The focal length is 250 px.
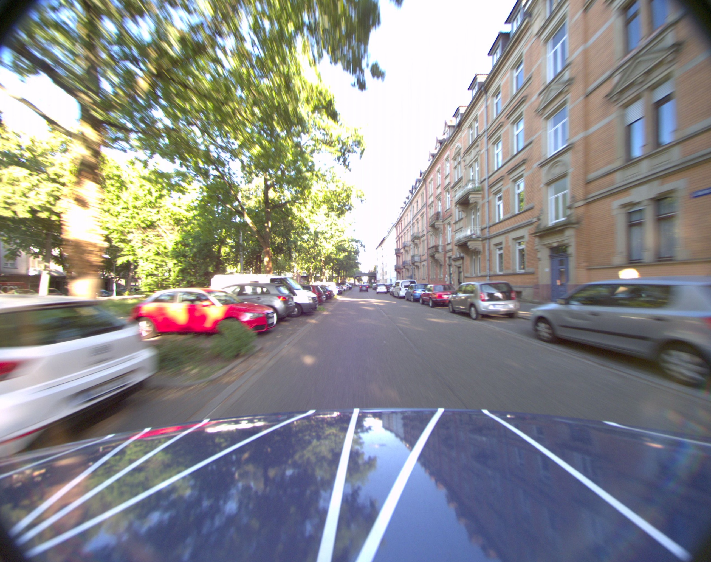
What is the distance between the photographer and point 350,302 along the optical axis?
2243 cm

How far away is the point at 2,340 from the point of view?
206 cm

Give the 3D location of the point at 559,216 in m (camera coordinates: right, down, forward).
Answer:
(10.82, -3.58, 13.31)

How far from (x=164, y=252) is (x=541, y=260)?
3040cm

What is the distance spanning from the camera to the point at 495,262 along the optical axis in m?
17.9

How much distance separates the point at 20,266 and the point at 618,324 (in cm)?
5828

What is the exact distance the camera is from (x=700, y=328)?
3.25 meters

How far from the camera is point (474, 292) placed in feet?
31.2

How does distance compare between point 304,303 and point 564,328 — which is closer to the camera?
point 564,328

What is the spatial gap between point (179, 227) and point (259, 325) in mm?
23151

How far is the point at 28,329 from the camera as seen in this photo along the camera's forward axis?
228 centimetres

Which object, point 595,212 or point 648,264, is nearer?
point 648,264

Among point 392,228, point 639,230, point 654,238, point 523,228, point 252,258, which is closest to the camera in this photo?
point 654,238

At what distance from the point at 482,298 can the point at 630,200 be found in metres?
6.20

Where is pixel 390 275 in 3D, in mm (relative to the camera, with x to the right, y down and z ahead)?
(10281, -2446, 76323)

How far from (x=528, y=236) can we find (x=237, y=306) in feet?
50.4

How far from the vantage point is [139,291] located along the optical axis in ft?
73.3

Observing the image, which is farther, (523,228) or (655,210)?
(523,228)

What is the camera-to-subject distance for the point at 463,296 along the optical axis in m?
10.4

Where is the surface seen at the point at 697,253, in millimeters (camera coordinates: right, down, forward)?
(9711, -858, 7115)

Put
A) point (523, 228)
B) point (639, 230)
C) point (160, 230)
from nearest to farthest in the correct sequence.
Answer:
point (639, 230), point (523, 228), point (160, 230)

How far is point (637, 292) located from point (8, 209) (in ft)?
105

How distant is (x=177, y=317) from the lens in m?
6.71
